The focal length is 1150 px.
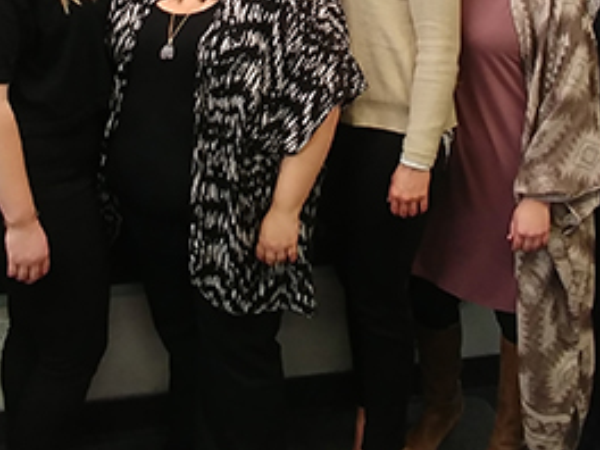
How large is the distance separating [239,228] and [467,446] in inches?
44.4

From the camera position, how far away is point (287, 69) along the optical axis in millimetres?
2156

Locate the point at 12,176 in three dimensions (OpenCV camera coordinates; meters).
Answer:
(-0.53, -0.09, 2.12)

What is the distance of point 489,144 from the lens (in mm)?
2451

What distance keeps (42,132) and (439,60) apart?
78cm

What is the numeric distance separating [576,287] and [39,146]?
116 cm

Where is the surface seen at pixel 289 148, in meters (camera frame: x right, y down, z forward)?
(-0.02, -0.15, 2.21)

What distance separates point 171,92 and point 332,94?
31cm

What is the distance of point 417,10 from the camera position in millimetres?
2266

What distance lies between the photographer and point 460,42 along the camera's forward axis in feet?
7.75

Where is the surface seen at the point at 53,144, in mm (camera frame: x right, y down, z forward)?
(-469, -154, 2175)

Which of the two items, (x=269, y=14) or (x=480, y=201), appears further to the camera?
(x=480, y=201)

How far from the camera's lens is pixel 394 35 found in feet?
7.59

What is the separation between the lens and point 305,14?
2155 millimetres

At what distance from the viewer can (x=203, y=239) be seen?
89.1 inches

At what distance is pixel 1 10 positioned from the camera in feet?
6.62

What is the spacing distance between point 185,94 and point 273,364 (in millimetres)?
613

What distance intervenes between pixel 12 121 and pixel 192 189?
0.37 meters

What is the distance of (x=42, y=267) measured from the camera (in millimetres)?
2212
